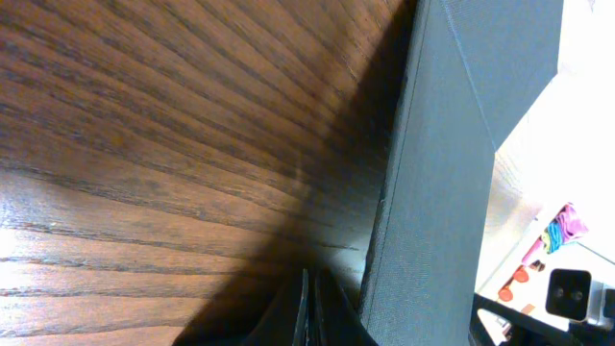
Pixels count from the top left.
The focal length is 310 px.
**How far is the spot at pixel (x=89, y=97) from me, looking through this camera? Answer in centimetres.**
Around 6.4cm.

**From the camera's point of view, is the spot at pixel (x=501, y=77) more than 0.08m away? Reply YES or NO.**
YES.

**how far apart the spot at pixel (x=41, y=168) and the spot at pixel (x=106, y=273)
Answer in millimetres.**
I'd say 38mm.

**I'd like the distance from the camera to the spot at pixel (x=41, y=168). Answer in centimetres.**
Roughly 6.5cm.

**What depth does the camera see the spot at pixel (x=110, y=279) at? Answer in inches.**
I'd say 3.6in.

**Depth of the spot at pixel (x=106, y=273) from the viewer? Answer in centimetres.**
The camera is 8.9cm from the spot at pixel (x=106, y=273).

